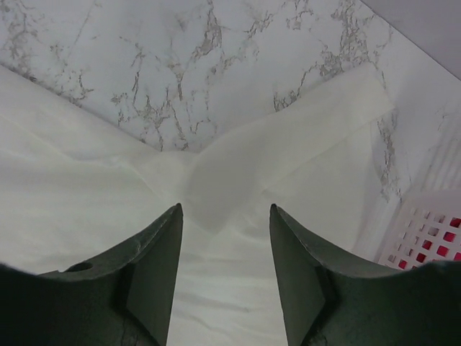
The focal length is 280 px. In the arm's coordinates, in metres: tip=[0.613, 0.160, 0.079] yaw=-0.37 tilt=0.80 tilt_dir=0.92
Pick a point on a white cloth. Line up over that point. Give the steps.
White cloth: pixel (82, 187)
Spot straight below the gripper: (204, 195)
Error right in the picture ≈ -0.081 m
Error up in the picture ≈ 0.009 m
Picture right, in the arm's axes = (cos(yaw), sin(yaw)) = (cos(-0.37), sin(-0.37)) = (0.932, -0.362)
Picture up, in the arm's axes = (-sin(yaw), cos(yaw)) = (0.362, 0.932)
Move = error right * picture right + error up * picture up = -0.081 * (0.932, -0.362) + 0.009 * (0.362, 0.932) = (-0.072, 0.038) m
New position = tip + move = (0.613, 0.160) + (-0.072, 0.038) = (0.541, 0.198) m
Length of the move = sqrt((-0.072)^2 + 0.038^2) = 0.081 m
Already lined up (within 0.02 m)? 0.081 >= 0.02, so no
